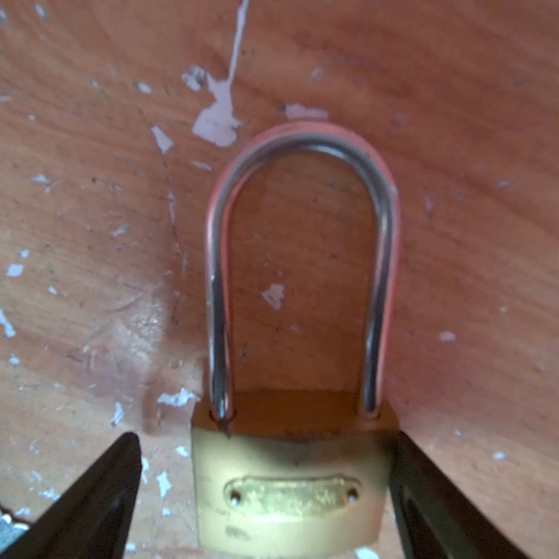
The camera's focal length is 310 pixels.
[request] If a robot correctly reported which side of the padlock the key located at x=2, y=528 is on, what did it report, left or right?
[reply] Left
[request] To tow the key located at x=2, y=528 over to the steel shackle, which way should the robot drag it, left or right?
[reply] Right
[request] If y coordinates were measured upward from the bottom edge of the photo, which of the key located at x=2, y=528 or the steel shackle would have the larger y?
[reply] The steel shackle
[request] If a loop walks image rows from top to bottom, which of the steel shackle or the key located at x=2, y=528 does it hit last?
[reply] The key
